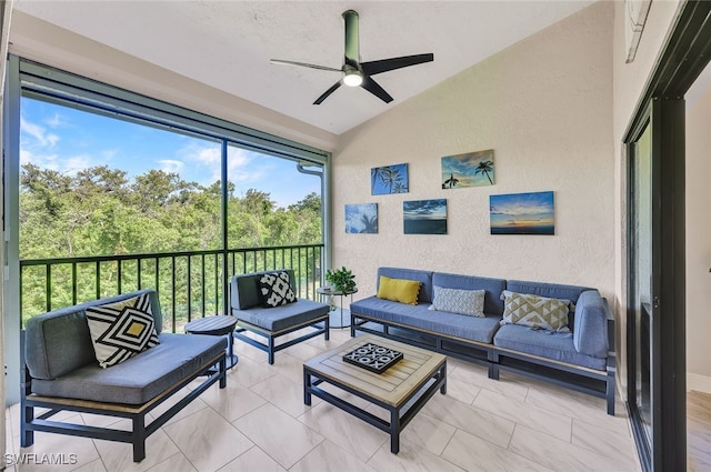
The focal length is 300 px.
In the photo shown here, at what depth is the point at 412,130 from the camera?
13.3 feet

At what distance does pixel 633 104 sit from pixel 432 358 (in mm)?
2113

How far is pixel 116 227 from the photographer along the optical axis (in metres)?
3.03

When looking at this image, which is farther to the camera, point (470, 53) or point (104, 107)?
point (470, 53)

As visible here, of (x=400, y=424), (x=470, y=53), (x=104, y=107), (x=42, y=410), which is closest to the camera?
(x=400, y=424)

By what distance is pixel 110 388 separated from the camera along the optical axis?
5.81 feet

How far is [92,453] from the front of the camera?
1.81 m

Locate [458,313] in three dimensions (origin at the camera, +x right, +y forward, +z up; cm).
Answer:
(111, 322, -84)

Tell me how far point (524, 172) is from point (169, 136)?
405cm

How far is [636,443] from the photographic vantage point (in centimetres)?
187

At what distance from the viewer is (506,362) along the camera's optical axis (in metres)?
2.73

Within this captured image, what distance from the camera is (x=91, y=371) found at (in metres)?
1.91

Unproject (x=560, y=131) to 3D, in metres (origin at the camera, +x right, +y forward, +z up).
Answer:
(2.07, 3.03, 1.06)

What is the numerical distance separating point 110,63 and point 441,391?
3.92 meters

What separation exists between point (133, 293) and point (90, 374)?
0.77m

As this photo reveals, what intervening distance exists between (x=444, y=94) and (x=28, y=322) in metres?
4.32

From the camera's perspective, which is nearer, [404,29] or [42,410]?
[42,410]

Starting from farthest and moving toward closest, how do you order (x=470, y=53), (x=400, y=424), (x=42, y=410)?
(x=470, y=53)
(x=42, y=410)
(x=400, y=424)

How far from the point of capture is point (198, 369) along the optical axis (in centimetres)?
220

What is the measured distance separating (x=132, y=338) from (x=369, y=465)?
1.86 metres

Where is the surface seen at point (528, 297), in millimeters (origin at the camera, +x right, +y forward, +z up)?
(1682, 2916, -595)

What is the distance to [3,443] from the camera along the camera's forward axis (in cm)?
127
